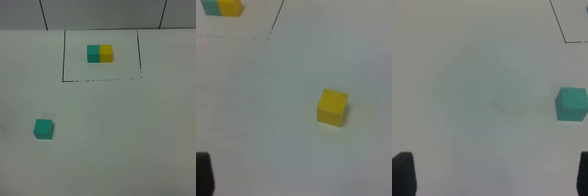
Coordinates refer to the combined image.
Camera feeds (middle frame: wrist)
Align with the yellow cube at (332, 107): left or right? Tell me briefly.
Right, that's it.
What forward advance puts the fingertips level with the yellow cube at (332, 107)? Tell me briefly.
239 millimeters more.
